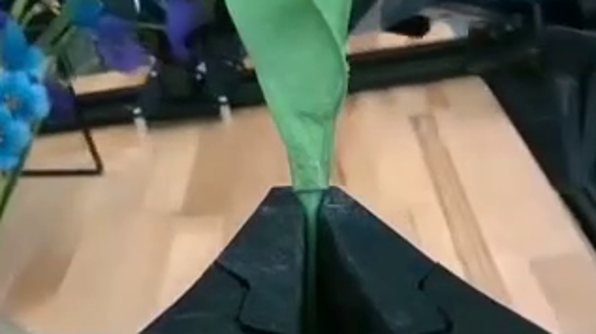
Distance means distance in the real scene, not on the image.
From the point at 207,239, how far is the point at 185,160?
0.471ft

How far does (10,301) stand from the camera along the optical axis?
515 mm

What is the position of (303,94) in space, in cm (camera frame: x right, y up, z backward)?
(0.1, 1.2, -10.4)

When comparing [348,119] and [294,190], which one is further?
[348,119]

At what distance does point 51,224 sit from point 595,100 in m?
0.50

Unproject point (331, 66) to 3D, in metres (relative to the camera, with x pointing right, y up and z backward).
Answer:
(0.005, 0.017, -0.103)

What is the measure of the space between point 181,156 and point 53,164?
162mm

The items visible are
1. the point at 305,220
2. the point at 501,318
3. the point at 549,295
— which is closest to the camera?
the point at 501,318

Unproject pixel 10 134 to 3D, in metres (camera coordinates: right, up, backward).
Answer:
(-0.129, 0.014, -0.260)

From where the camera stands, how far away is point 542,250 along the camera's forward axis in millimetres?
492

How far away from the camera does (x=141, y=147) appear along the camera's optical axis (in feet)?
2.31

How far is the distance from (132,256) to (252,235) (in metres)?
0.49

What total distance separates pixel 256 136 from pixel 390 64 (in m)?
0.19

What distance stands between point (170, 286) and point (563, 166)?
319mm

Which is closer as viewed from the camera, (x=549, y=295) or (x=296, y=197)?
(x=296, y=197)

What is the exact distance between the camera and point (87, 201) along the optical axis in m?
0.63

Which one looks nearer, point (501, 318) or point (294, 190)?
point (501, 318)

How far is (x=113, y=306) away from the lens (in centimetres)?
49.5

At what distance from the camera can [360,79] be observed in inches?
29.16

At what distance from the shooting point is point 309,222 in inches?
3.65

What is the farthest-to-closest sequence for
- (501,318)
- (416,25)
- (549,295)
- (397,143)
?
(397,143) > (549,295) > (416,25) > (501,318)

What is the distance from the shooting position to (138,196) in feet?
2.04

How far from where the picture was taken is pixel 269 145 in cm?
67.1
